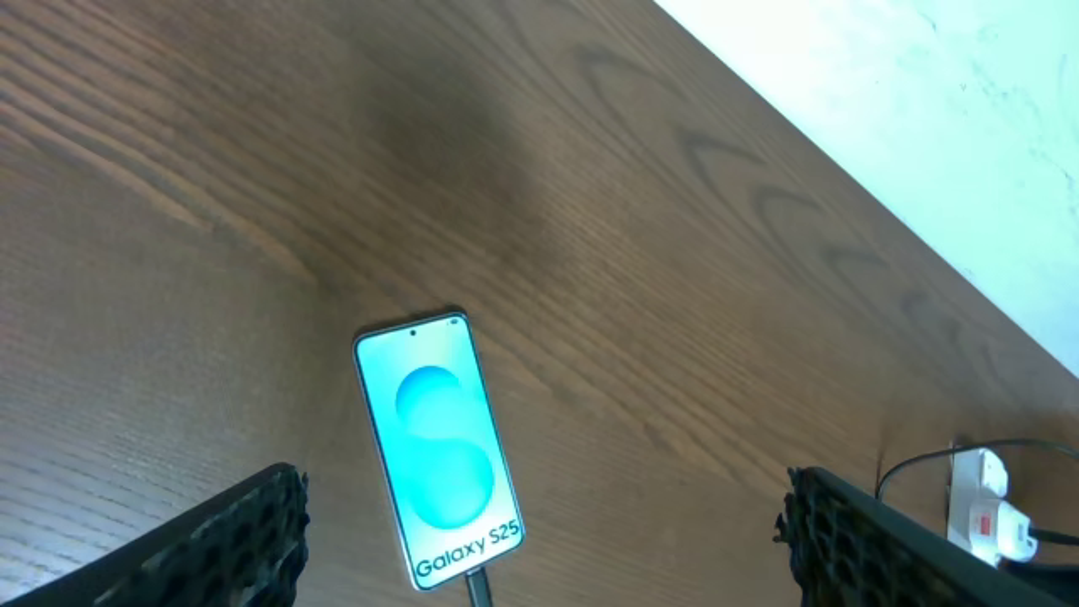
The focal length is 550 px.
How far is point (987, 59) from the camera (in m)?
0.43
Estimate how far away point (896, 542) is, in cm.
7.6
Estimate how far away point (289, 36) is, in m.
0.32
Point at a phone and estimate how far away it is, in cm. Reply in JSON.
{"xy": [417, 361], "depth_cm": 31.5}
